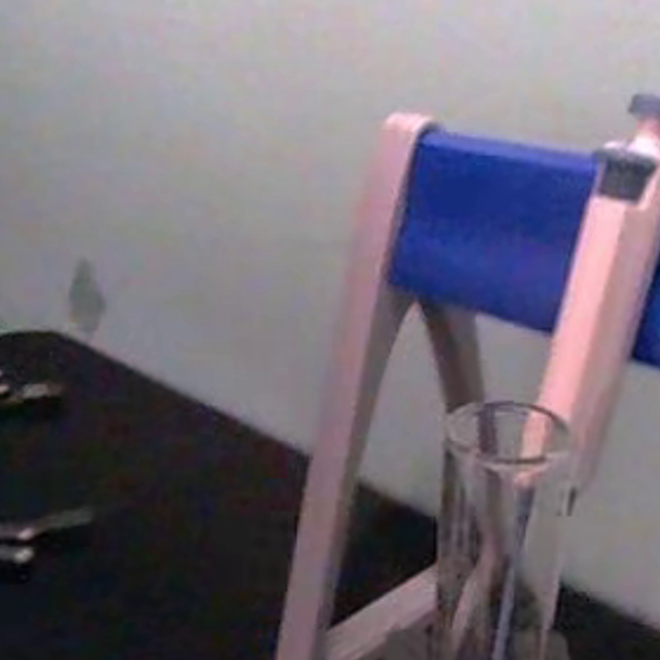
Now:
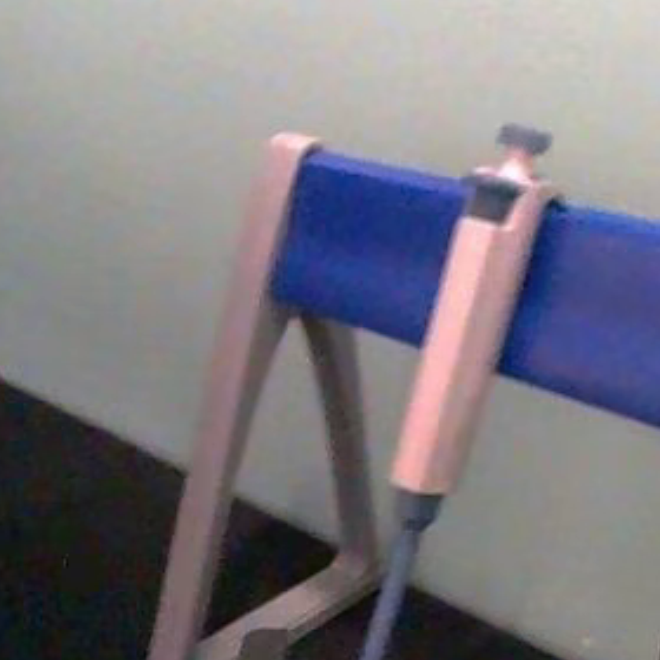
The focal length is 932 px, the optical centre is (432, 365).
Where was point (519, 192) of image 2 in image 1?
[653, 166]
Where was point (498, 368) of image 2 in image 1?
[633, 355]
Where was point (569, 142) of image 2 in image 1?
out of view
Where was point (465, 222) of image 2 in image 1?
[595, 201]
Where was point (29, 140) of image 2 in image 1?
[146, 132]
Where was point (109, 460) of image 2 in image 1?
[233, 447]
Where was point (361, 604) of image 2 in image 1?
hidden
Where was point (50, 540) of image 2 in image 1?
[179, 528]
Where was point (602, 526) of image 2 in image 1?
out of view
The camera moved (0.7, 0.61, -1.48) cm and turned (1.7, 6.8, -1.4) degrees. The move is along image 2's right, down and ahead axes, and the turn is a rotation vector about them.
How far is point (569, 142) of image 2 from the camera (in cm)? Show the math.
Match in image 1: out of view, so can't triangulate
Depth by eye ≈ 44.5 cm
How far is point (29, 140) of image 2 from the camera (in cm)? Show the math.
Match in image 1: (146, 132)
Lens distortion: small
With the camera's turn undone = (146, 132) rotated by (-1.7, -6.8, 1.4) degrees = (28, 143)
Disparity in y = 143 - 140 = 3 px, too small to triangulate
Depth by eye ≈ 69.9 cm
